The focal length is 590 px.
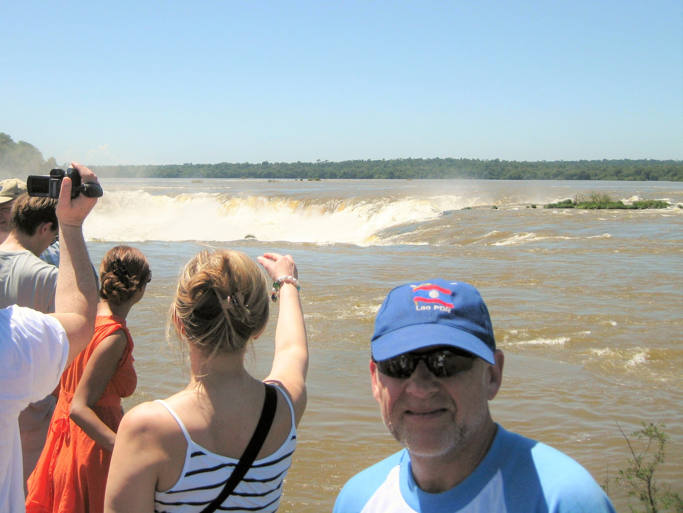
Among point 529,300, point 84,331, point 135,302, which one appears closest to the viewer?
point 84,331

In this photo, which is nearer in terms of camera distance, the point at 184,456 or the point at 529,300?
the point at 184,456

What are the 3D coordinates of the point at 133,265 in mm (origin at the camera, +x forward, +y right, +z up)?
(2776, -984, -44)

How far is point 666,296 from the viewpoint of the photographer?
37.3 ft

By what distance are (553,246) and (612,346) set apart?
1120 cm

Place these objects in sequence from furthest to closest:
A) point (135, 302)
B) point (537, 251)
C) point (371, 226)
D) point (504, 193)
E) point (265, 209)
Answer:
point (504, 193)
point (265, 209)
point (371, 226)
point (537, 251)
point (135, 302)

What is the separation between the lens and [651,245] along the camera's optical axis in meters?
18.3

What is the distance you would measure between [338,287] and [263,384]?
10.8 m

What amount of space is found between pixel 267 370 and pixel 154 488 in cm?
578

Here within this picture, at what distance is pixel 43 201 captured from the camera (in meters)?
2.90

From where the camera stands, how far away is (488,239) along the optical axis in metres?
21.5

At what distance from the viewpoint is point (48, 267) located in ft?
9.04

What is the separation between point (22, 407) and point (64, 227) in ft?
2.26

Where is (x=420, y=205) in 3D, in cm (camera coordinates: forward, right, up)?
(3312, 443, 287)

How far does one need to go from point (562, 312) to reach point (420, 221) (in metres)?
18.6

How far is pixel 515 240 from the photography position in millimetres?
20764

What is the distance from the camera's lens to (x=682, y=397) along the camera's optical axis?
626cm

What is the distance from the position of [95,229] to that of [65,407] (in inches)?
1310

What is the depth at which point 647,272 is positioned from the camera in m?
13.8

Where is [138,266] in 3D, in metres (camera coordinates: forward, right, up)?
(2.79, -0.96, -0.05)

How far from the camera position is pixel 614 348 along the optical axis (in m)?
8.05

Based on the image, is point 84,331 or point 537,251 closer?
point 84,331

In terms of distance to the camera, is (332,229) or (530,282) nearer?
(530,282)
